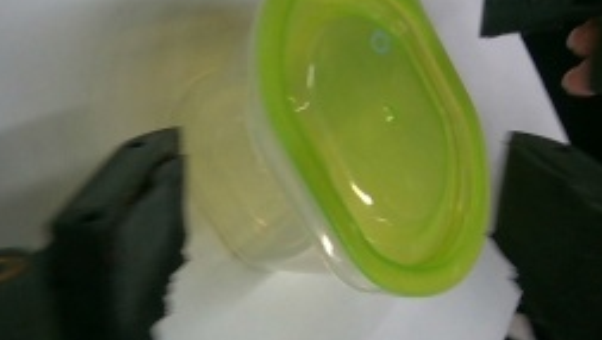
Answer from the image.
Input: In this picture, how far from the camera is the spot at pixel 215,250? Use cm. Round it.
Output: I'd estimate 17 cm.
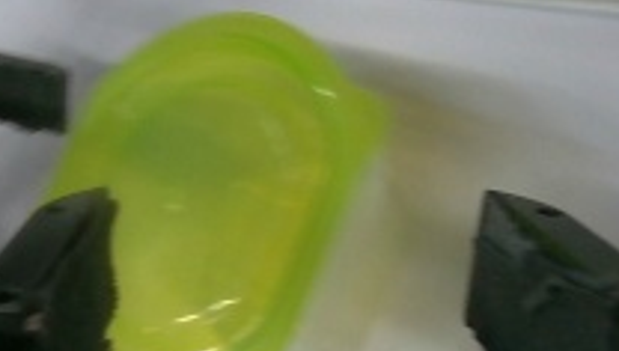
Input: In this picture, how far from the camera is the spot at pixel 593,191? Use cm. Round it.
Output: I'd estimate 17 cm.
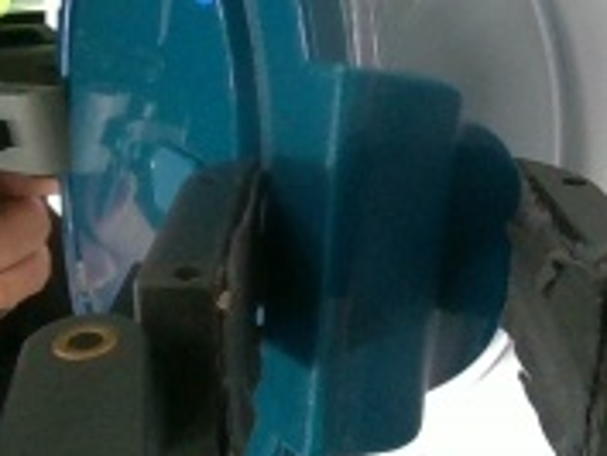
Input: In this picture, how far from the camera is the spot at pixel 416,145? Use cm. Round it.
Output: I'd estimate 8 cm.
